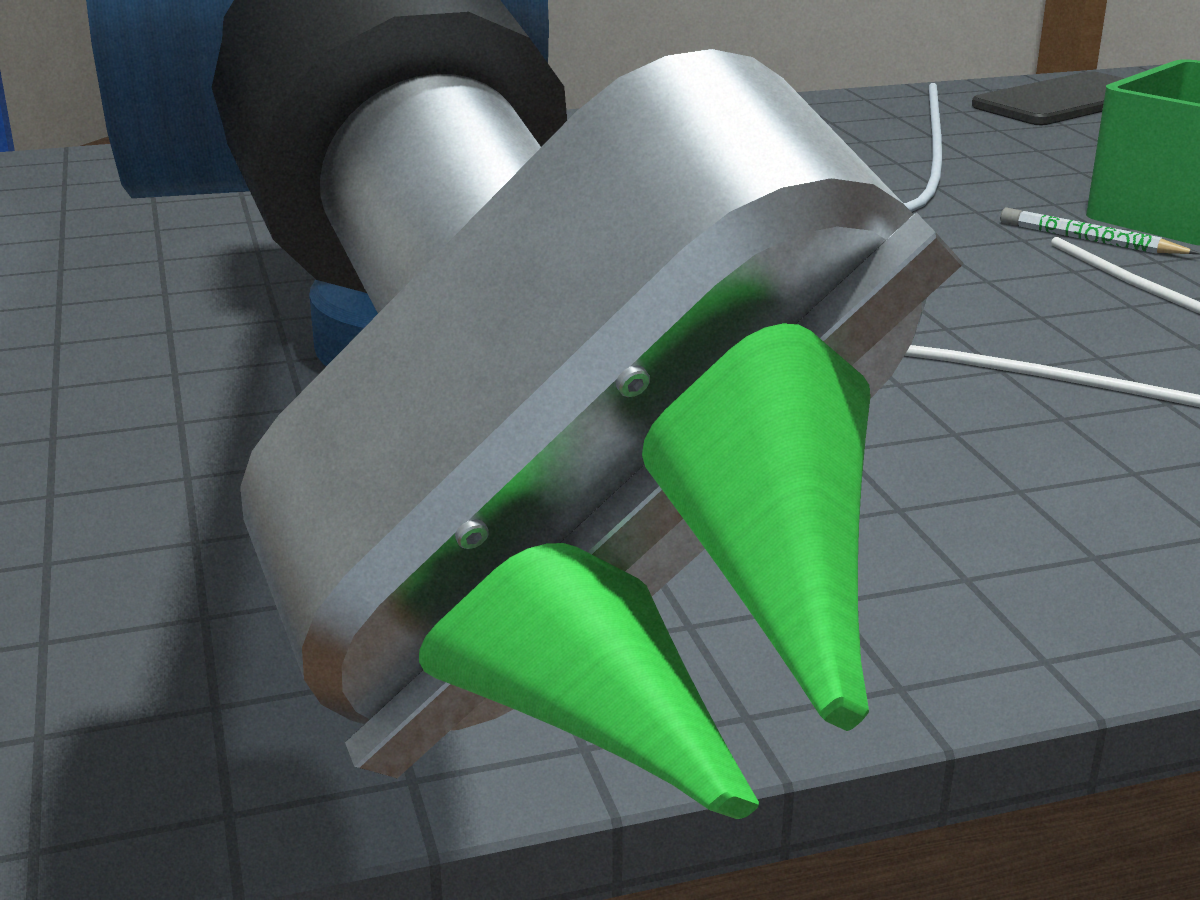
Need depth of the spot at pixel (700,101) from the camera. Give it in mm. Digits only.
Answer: 228
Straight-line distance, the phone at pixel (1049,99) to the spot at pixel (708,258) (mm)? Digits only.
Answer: 985
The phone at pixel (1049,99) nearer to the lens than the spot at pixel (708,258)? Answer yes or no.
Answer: no
